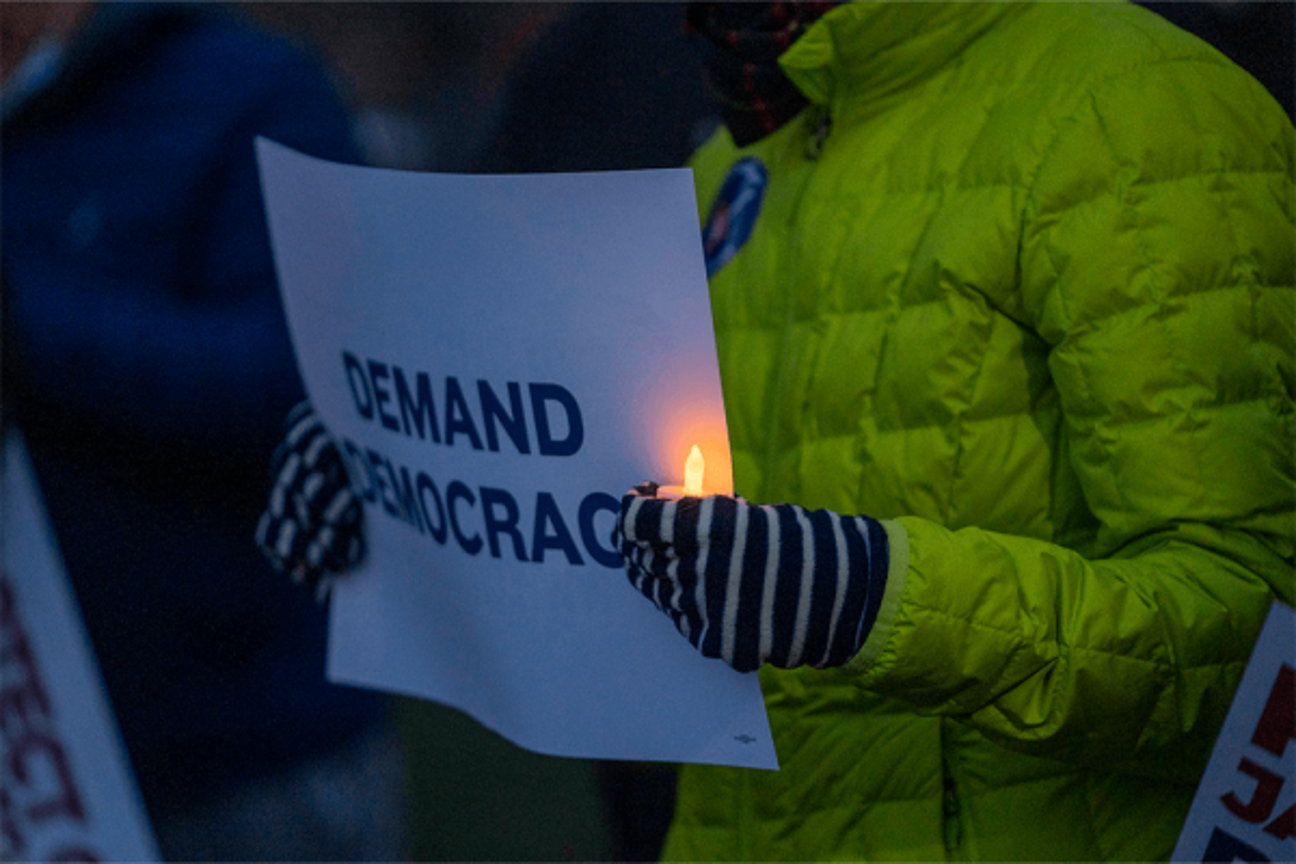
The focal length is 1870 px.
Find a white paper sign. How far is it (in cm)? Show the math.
Pixel: (513, 439)
Edges: (430, 176), (608, 754)
Apparent size = √((608 − 430)² + (754 − 176)²) = 605 px
Actual size ≈ 30.6 cm
Distance from the camera = focal length × actual size ÷ apparent size = 1870 × 30.6 ÷ 605 = 94.6 cm
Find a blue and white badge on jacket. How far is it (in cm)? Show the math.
Pixel: (733, 212)
Edges: (707, 277), (757, 158)
Apparent size = √((757 − 707)² + (277 − 158)²) = 129 px
Actual size ≈ 7.3 cm
Distance from the camera = focal length × actual size ÷ apparent size = 1870 × 7.3 ÷ 129 = 105.8 cm
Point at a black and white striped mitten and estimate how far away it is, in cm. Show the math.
Pixel: (757, 575)
Edges: (614, 541), (878, 608)
Apparent size = √((878 − 614)² + (608 − 541)²) = 272 px
Actual size ≈ 11.4 cm
Distance from the camera = focal length × actual size ÷ apparent size = 1870 × 11.4 ÷ 272 = 78.4 cm
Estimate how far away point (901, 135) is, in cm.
94.2
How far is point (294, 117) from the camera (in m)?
1.43
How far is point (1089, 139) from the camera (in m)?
0.85
